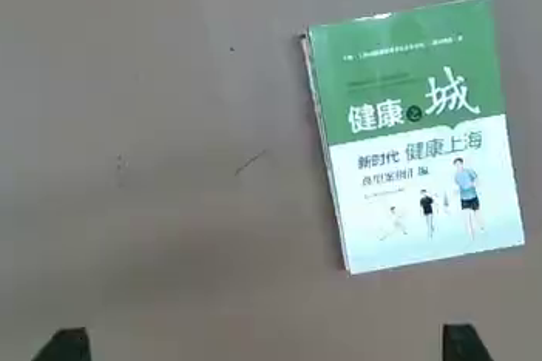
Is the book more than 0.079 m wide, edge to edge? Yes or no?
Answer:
yes
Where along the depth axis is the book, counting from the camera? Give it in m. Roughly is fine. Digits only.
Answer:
0.56
